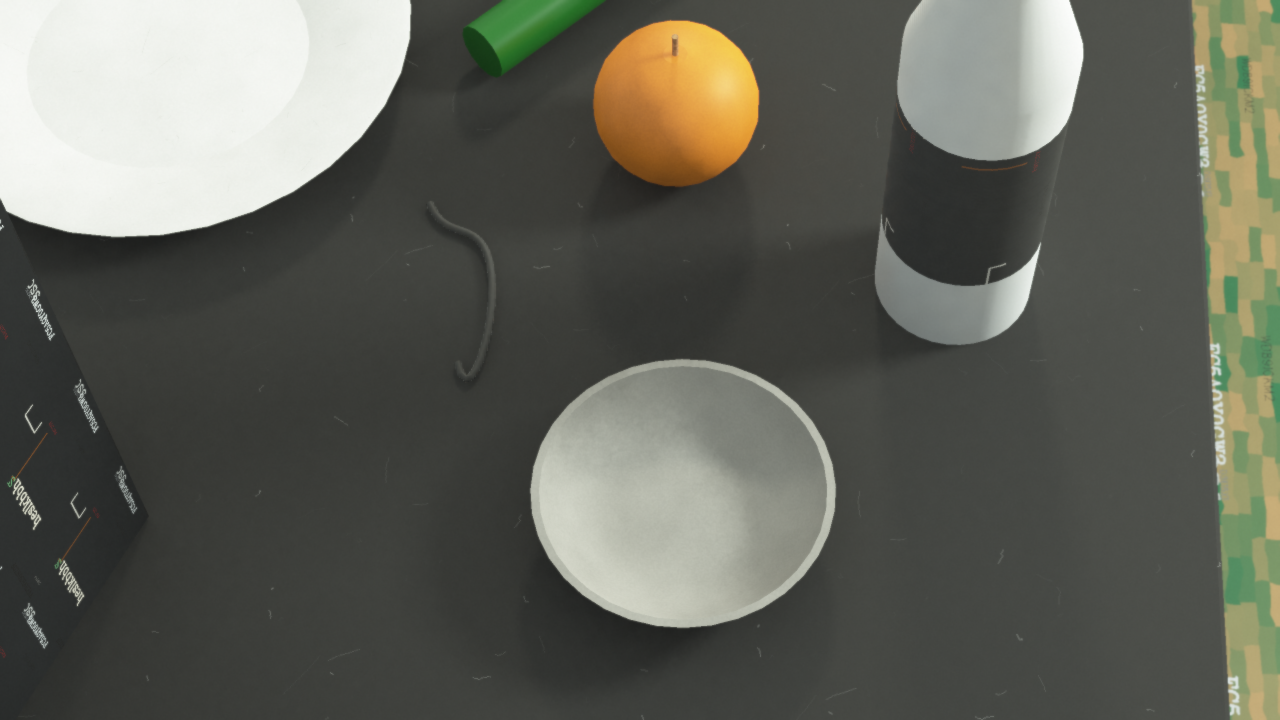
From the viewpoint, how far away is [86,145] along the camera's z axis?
0.873m

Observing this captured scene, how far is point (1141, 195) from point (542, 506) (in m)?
0.278

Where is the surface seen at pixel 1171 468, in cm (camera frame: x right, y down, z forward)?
(19.5, 4.0, 78.5)

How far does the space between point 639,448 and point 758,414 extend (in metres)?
0.046

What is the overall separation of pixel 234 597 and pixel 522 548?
10.4 cm

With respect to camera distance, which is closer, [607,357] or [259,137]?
[607,357]

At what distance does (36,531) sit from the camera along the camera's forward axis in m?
0.709

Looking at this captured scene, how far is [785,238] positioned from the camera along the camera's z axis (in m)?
0.844

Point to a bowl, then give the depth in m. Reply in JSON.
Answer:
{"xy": [683, 493], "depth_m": 0.780}

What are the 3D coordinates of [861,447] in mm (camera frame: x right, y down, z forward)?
(82, 32, 793)

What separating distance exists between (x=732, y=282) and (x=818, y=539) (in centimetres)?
13.0

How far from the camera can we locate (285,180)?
845 millimetres

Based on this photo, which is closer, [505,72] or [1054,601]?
[1054,601]

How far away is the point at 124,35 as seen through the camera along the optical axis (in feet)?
2.966

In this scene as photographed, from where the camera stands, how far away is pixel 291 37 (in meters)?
0.901

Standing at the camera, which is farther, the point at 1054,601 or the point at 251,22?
the point at 251,22

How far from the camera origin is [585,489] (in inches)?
30.65

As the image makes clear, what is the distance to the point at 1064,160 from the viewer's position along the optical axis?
861mm
